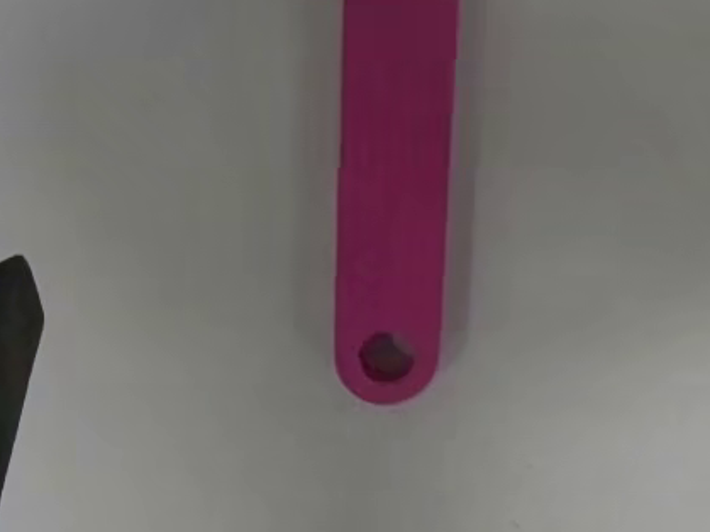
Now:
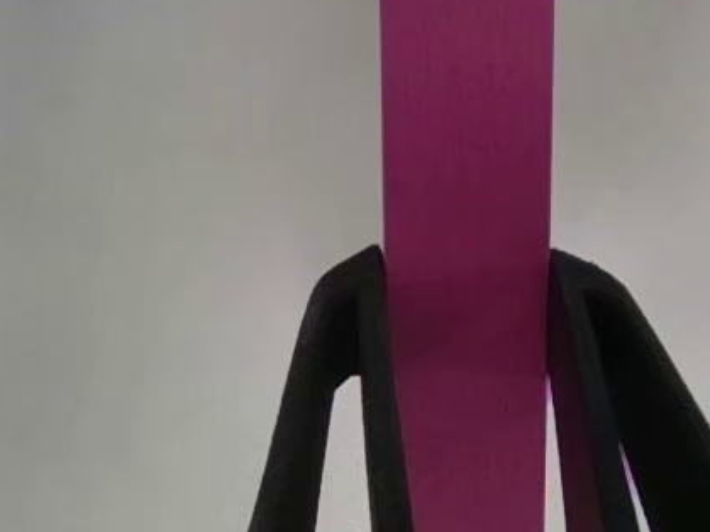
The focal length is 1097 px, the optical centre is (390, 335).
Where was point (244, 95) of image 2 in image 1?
out of view
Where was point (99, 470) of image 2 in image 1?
out of view
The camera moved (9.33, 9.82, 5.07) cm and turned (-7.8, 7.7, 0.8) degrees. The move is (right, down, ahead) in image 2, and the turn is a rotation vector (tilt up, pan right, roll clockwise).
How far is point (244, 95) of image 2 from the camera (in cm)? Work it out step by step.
Match in image 1: out of view, so can't triangulate
Depth by eye ≈ 17.8 cm
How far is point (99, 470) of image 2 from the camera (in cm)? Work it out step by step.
Match in image 1: out of view, so can't triangulate
Depth by eye ≈ 20.1 cm
